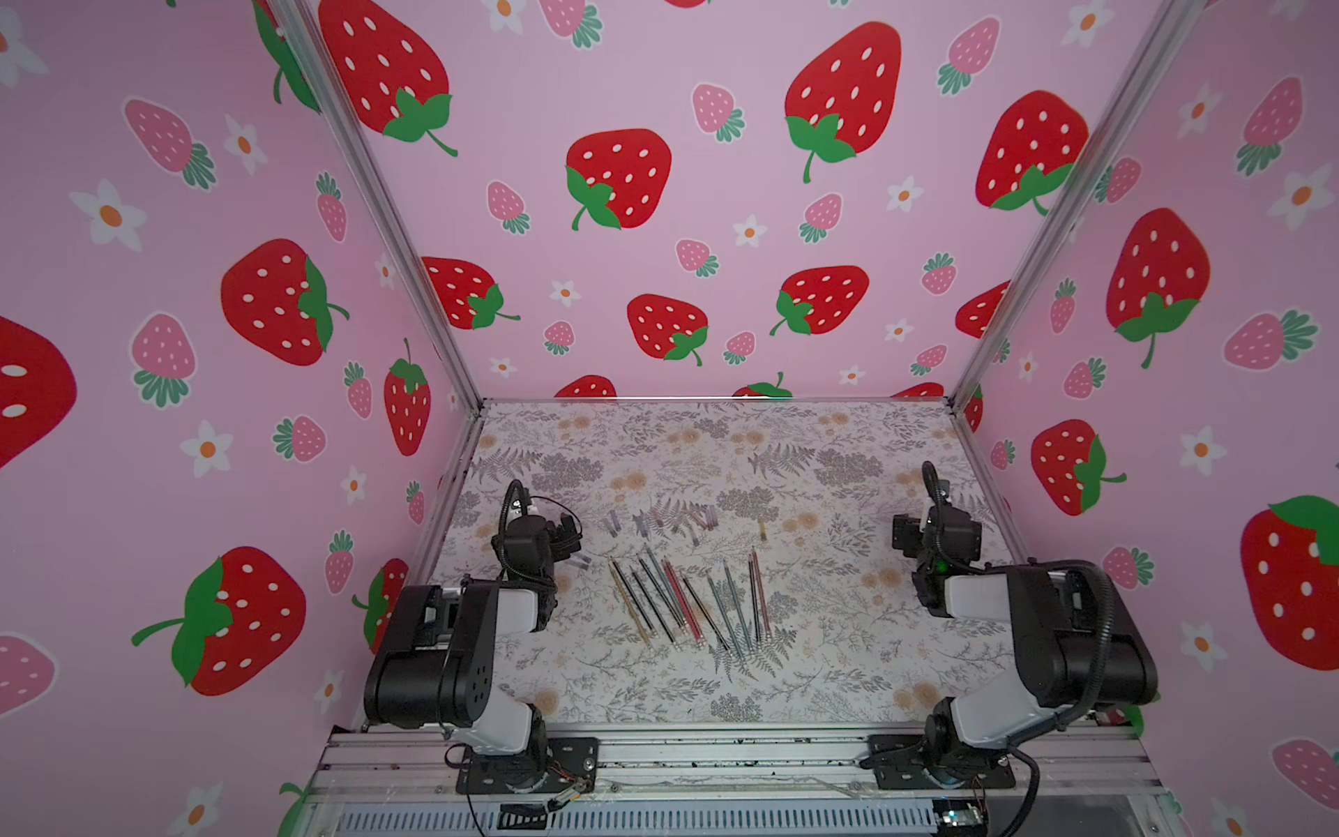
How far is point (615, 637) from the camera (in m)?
0.88
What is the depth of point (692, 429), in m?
1.19
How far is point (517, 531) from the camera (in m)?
0.74
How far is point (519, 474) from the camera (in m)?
1.11
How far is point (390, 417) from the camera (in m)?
0.94
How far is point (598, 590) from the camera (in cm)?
93.7
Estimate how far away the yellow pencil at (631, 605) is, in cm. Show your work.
Edge pixels: (609, 563), (653, 647)
True size ≈ 17.4 cm
Size in pixels = √((653 - 609)² + (647 - 563)²) = 95 px
Focal length ≈ 510 px
Distance = focal length · true size / size in pixels = 510 · 17.4 / 95 = 93.4 cm
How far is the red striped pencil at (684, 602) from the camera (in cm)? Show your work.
Edge pixels: (666, 561), (703, 642)
True size ≈ 16.2 cm
Size in pixels = √((703 - 666)² + (642 - 561)²) = 89 px
Distance = focal length · true size / size in pixels = 510 · 16.2 / 89 = 92.8 cm
